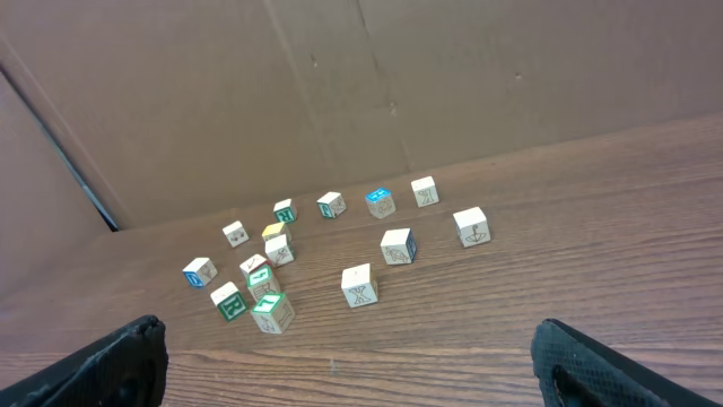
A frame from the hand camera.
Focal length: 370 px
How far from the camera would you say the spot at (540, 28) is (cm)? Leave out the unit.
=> 47.9
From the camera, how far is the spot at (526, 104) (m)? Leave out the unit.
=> 0.532
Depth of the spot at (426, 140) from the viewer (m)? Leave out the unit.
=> 0.604
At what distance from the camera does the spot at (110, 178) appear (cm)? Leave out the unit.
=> 91.7
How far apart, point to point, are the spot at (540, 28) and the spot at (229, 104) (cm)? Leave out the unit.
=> 52.5
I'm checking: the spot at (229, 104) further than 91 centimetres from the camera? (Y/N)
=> N
